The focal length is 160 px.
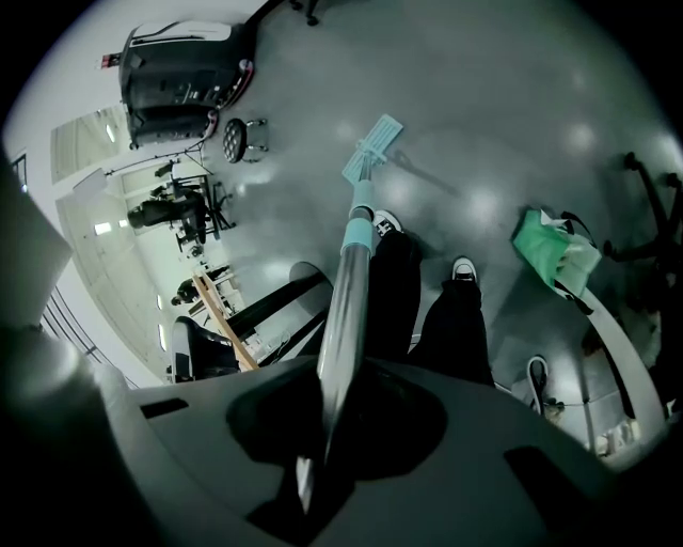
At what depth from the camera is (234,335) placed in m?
0.630

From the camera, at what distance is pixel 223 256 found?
276.0 centimetres

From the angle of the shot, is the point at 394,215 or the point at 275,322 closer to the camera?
the point at 394,215

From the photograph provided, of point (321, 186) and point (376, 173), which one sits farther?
point (321, 186)

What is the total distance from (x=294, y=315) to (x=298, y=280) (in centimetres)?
67.2

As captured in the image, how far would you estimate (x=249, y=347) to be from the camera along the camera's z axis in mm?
4820

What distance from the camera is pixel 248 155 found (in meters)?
1.126

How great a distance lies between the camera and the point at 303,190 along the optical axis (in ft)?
3.158

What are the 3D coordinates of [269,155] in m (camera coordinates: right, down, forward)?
(-0.542, -0.891, 0.993)

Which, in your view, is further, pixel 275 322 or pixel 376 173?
pixel 275 322

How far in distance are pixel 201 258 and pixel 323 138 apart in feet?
24.399

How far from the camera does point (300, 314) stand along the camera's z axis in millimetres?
1726

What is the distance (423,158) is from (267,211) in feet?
4.037

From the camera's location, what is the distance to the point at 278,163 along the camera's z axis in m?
0.986

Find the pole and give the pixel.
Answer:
[350,279]

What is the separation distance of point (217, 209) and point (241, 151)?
47.55 inches

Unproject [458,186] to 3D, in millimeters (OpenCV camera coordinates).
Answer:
(467, -350, 514)

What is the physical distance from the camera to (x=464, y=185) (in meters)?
0.497
